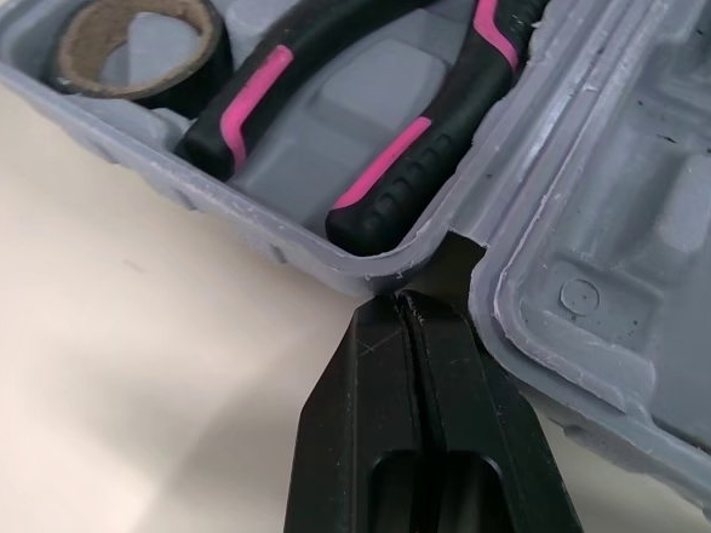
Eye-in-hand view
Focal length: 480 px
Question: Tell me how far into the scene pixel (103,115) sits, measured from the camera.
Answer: 4.2 in

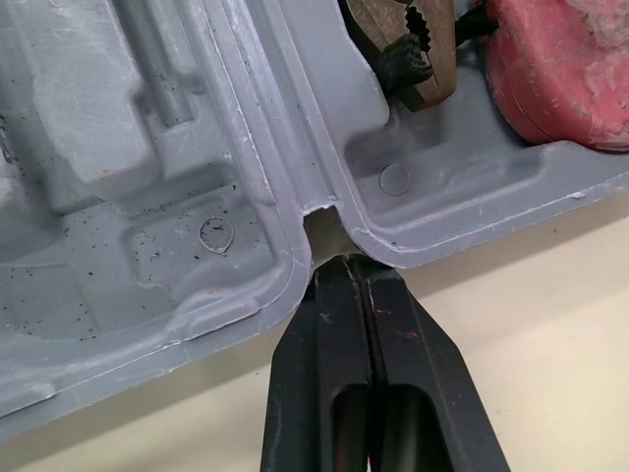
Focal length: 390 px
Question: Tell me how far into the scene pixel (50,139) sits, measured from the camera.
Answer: 3.2 in

